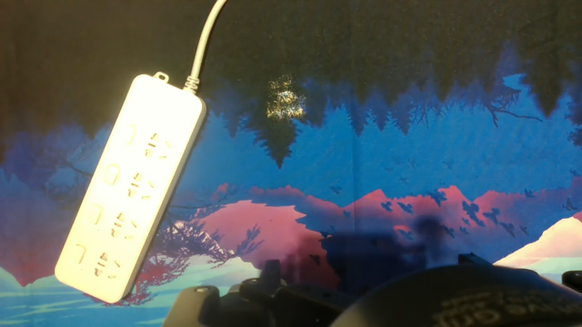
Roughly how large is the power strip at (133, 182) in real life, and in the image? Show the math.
Physical size ~ 21.6 cm
Edges: (87, 292), (173, 87)
Apparent size = sqrt((173 - 87)**2 + (292 - 87)**2) = 222 px
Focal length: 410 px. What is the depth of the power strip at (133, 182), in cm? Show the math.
Distance from the camera = focal length * physical size / apparent size = 410 * 21.6 / 222 = 39.9 cm
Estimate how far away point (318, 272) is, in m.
0.429
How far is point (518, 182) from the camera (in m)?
0.427
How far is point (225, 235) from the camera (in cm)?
42.9
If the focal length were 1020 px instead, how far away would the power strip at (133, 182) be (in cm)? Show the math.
Distance from the camera = focal length * physical size / apparent size = 1020 * 21.6 / 222 = 99.2 cm
